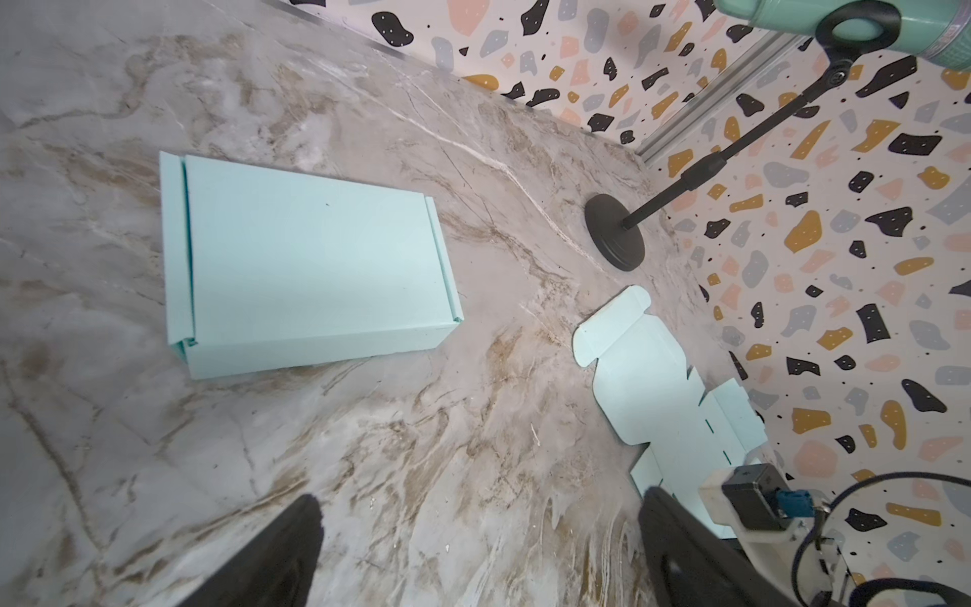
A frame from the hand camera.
the paper box at (308, 270) horizontal side vs hand:
Left.
end effector to the paper box at (308, 270) axial:
131 millimetres.
the paper box at (308, 270) vertical displacement from fingertip boresight, wrist camera:
Up 21 millimetres.
